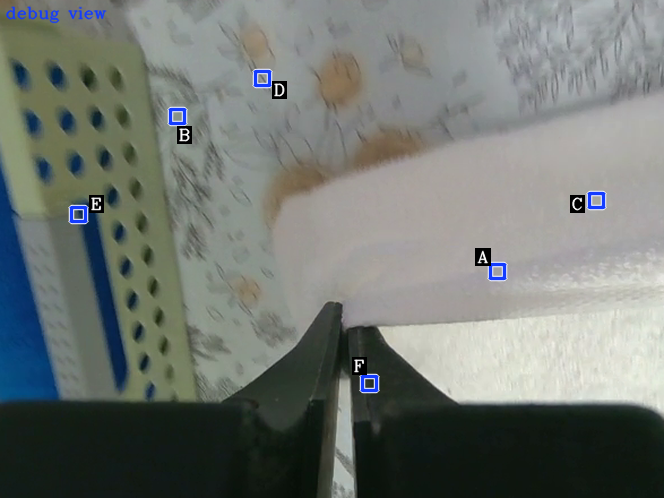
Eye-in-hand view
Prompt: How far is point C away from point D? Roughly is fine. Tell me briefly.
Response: ~5 inches

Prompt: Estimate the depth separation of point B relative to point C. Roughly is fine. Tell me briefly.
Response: 2 inches farther.

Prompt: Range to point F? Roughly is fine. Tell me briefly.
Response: I'd say 3 inches.

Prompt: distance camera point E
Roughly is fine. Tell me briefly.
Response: Looks like 7 inches.

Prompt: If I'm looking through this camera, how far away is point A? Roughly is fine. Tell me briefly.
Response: Roughly 7 inches.

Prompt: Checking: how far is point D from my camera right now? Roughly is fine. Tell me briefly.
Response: 8 inches from the camera.

